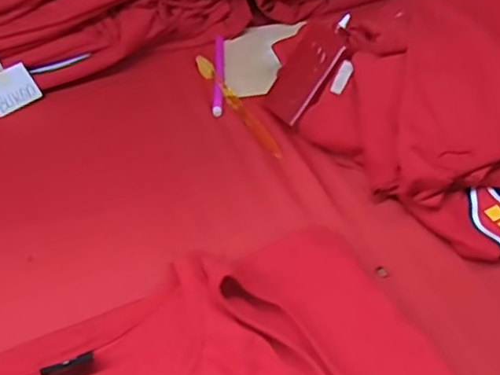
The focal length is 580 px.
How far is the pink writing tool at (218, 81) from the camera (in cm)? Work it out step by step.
Edges: (220, 36), (217, 117)
Actual size across the view ≈ 9.5 cm
Apparent size = √((220 − 217)² + (117 − 36)²) = 81 px
Distance = focal length × actual size ÷ apparent size = 580 × 9.5 ÷ 81 = 68.0 cm
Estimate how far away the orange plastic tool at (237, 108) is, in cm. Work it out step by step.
Edges: (196, 57), (280, 157)
Actual size across the view ≈ 14.4 cm
Apparent size = √((280 − 196)² + (157 − 57)²) = 131 px
Distance = focal length × actual size ÷ apparent size = 580 × 14.4 ÷ 131 = 63.8 cm
